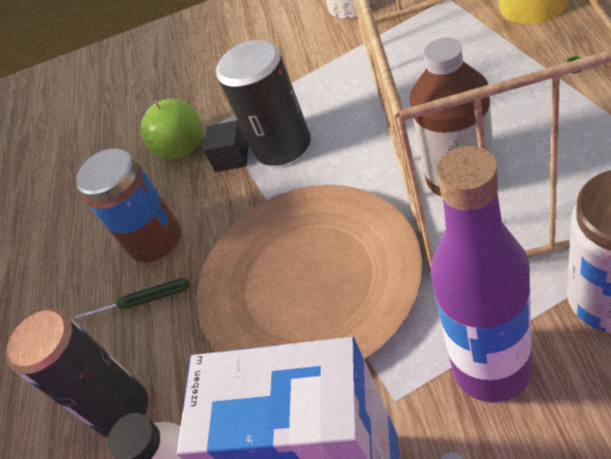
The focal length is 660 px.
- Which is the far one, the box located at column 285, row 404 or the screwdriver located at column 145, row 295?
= screwdriver
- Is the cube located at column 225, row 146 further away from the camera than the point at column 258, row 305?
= Yep.
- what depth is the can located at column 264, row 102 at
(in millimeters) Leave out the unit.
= 644
